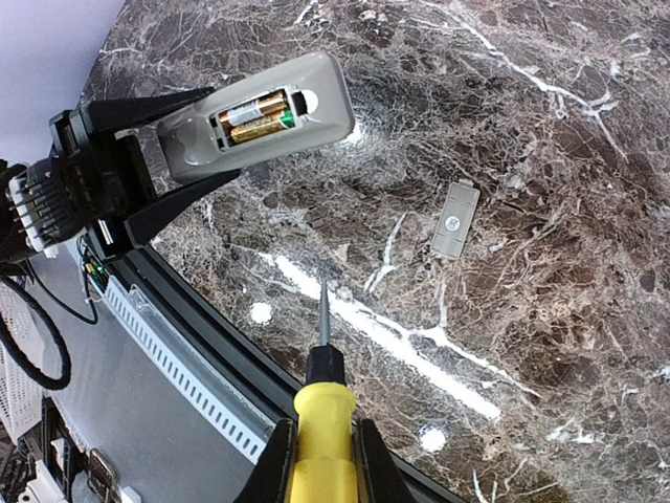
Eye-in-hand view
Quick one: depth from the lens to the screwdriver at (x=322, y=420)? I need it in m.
0.089 m

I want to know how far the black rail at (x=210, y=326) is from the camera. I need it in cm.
36.4 cm

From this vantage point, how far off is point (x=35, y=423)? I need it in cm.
58.9 cm

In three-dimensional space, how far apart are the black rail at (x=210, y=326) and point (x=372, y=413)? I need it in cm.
18.9 cm

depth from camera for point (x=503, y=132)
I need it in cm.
24.2 cm

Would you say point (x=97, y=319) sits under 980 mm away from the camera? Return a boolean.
True

